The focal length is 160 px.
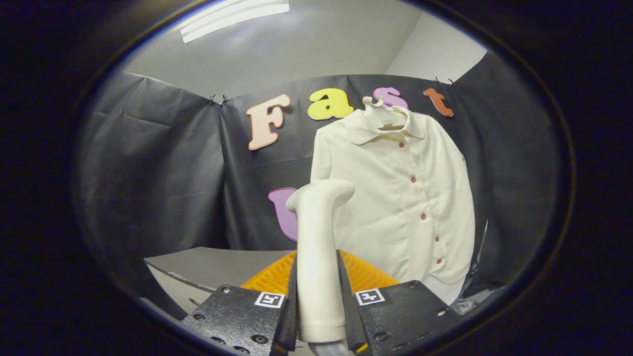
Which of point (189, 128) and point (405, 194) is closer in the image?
point (405, 194)

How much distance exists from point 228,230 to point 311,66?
2198 mm

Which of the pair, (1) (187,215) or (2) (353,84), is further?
(2) (353,84)

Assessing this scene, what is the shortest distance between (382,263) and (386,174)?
229 mm

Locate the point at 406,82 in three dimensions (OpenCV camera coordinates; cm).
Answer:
(57.0, -77.2, 74.0)

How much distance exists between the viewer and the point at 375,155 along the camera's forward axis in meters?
0.358

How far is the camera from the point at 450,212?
30.6cm

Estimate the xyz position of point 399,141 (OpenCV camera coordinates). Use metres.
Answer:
(0.198, -0.124, 0.358)

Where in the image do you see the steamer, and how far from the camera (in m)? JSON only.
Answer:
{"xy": [319, 247], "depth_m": 0.113}

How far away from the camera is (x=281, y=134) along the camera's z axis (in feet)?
2.401

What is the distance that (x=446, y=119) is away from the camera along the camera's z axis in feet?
2.205

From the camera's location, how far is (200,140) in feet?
2.080

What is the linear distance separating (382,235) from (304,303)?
278 mm

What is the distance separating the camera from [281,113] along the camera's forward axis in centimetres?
73.3

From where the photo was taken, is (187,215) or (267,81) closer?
(187,215)

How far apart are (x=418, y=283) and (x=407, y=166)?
0.338 meters

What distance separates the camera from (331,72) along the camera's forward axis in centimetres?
171.8

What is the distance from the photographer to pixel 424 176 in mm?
336
